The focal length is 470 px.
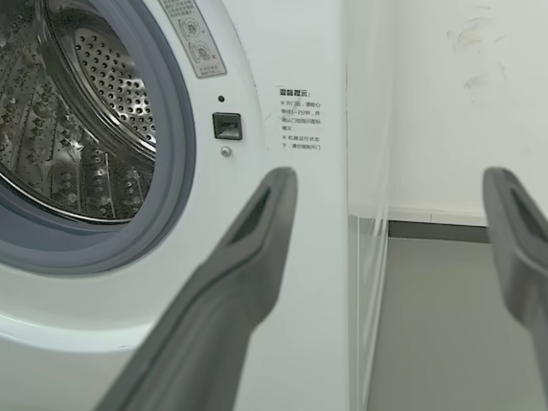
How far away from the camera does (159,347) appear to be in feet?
0.252

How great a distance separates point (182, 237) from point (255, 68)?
192 millimetres

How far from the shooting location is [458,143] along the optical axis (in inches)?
36.70

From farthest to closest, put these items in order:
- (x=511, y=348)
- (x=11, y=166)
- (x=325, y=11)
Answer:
(x=511, y=348)
(x=11, y=166)
(x=325, y=11)

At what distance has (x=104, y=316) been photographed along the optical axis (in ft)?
1.813

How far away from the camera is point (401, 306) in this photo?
89.2 cm

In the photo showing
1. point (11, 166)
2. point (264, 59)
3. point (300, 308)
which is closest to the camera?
point (264, 59)

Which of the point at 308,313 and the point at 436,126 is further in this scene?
the point at 436,126

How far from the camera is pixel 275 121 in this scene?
1.182 feet

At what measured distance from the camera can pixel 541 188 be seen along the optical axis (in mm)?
911

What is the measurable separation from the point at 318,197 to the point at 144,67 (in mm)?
169

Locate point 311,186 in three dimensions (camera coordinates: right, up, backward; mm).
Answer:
(30, 15, -379)

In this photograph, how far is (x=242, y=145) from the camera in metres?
0.401

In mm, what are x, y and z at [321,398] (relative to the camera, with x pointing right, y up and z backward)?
(49, -195, -501)

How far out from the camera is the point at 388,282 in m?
0.957

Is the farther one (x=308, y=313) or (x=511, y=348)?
(x=511, y=348)

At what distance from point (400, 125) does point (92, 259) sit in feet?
2.121

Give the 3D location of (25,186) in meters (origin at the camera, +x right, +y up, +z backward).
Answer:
(-0.296, 0.026, -0.649)

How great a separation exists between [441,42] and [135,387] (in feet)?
3.001

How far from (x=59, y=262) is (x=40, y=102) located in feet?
1.139

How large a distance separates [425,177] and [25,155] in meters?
0.711

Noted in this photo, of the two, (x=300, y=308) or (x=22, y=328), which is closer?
(x=300, y=308)

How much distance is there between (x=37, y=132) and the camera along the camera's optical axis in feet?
2.487
